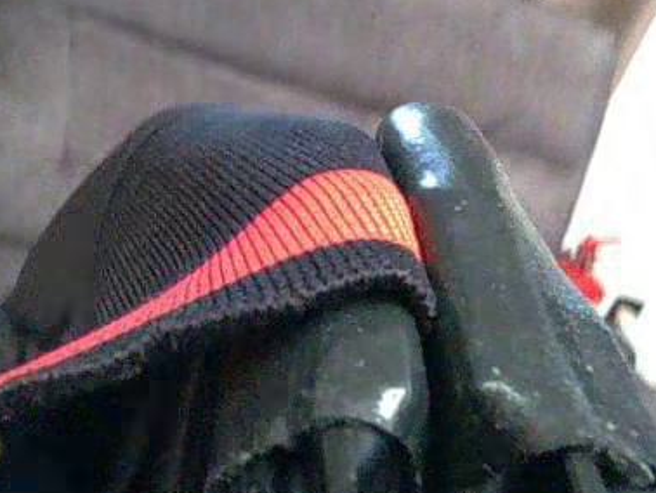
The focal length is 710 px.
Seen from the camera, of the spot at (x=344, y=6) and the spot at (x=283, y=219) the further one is the spot at (x=344, y=6).
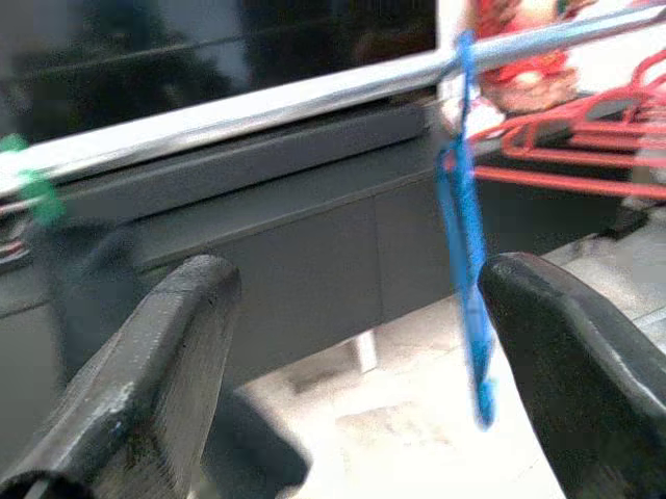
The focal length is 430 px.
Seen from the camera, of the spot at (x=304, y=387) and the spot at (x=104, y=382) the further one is the spot at (x=304, y=387).
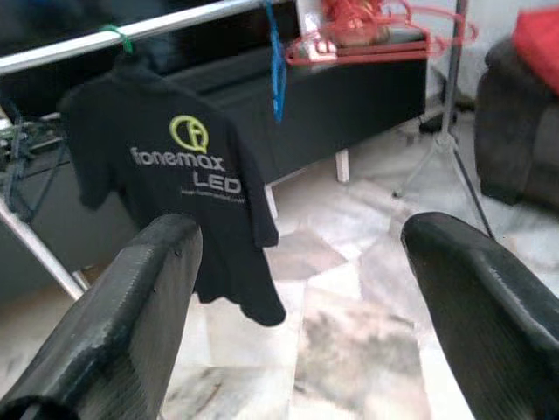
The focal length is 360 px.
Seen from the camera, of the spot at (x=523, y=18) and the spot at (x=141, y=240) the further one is the spot at (x=523, y=18).
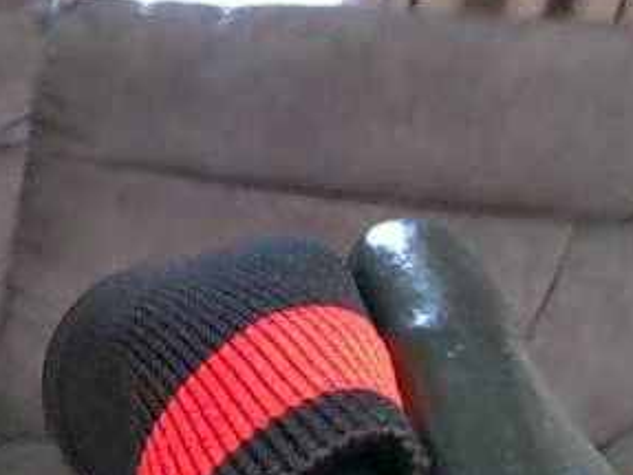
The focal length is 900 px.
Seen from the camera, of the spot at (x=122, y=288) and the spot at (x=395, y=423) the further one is the spot at (x=122, y=288).
